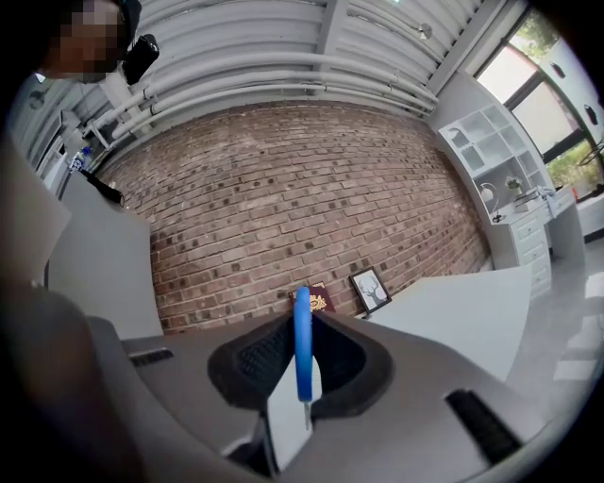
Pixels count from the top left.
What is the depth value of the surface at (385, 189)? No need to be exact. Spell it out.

Ninety centimetres.

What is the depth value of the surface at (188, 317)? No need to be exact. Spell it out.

Fifty-three centimetres.

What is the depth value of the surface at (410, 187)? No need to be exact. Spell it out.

Ninety-six centimetres.

